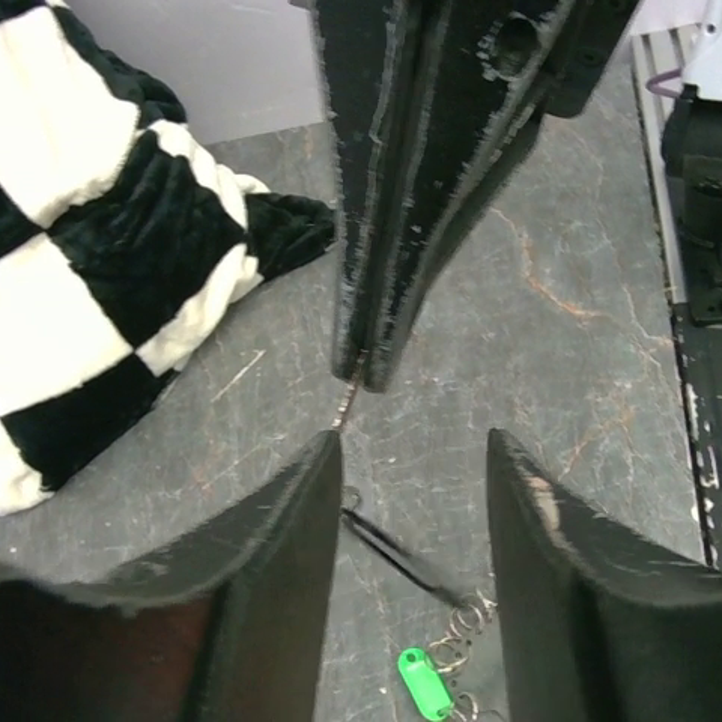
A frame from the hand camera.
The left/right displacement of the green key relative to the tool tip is 0.6 cm right.
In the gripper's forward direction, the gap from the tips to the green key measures 2.8 cm.
